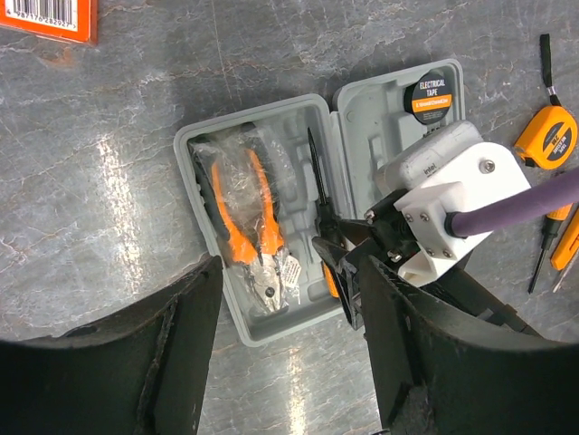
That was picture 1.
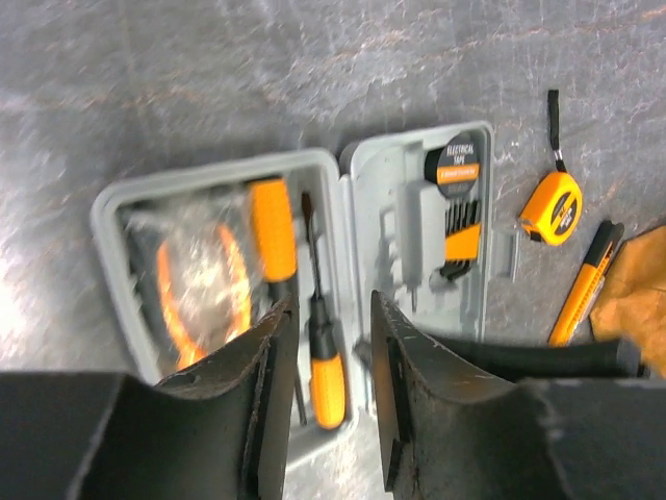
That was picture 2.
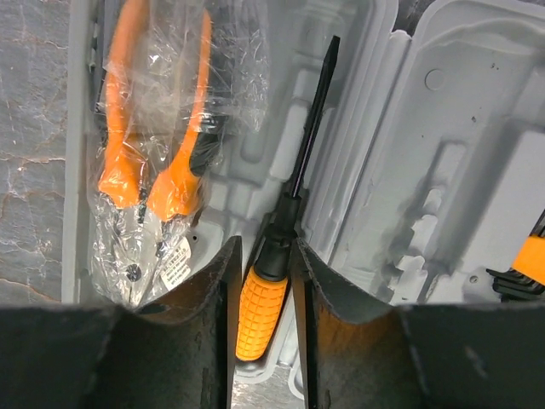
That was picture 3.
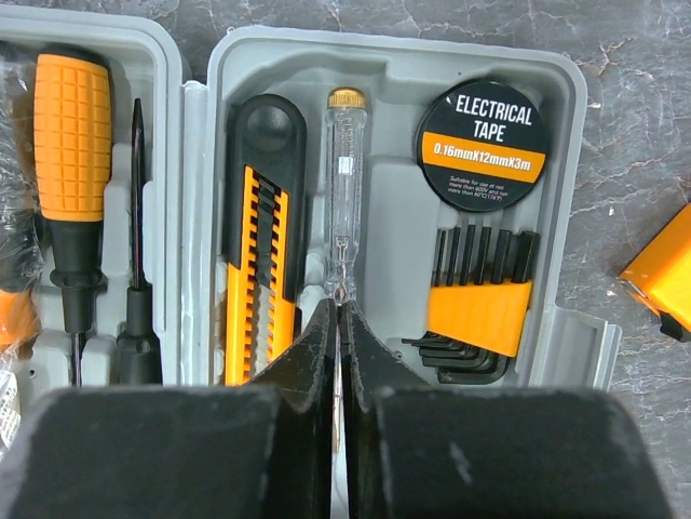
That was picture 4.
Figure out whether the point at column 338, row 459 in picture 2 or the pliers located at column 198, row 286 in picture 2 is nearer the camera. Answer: Of the pliers located at column 198, row 286 in picture 2 and the point at column 338, row 459 in picture 2, the lower depth value goes to the pliers located at column 198, row 286 in picture 2.
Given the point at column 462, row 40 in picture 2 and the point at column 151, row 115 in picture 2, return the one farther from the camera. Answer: Given the point at column 462, row 40 in picture 2 and the point at column 151, row 115 in picture 2, the farther one from the lens is the point at column 462, row 40 in picture 2.
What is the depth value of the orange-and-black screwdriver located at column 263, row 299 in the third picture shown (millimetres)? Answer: The z-distance from the camera to the orange-and-black screwdriver located at column 263, row 299 in the third picture shown is 164 millimeters.
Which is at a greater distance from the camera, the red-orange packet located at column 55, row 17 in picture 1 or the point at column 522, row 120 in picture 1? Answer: As for the red-orange packet located at column 55, row 17 in picture 1 and the point at column 522, row 120 in picture 1, the farther away is the point at column 522, row 120 in picture 1.
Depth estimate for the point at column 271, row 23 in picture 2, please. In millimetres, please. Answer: The distance from the camera to the point at column 271, row 23 in picture 2 is 206 millimeters.
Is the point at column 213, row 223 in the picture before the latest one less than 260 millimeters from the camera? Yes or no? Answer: yes
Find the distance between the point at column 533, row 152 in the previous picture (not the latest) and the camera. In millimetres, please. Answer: The point at column 533, row 152 in the previous picture (not the latest) appears at a camera distance of 139 millimeters.
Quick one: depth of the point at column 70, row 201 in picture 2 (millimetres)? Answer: The depth of the point at column 70, row 201 in picture 2 is 181 millimeters.
